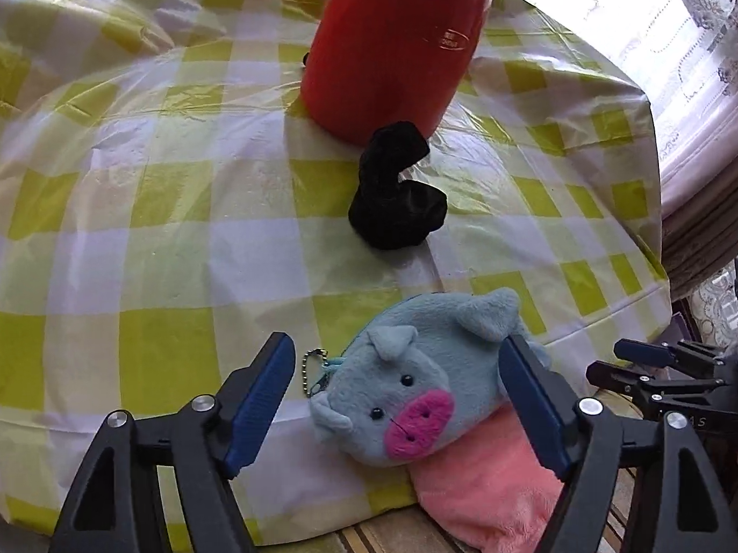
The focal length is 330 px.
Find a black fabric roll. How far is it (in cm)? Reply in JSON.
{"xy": [396, 205], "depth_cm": 19.0}
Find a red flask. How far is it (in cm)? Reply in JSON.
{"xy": [407, 22], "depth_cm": 18.9}
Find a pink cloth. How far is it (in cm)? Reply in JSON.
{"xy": [498, 484], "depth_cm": 11.9}
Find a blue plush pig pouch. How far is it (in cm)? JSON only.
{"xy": [401, 398], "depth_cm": 12.0}
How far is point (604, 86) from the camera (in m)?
0.383
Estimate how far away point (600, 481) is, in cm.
4.4
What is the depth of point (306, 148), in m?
0.243
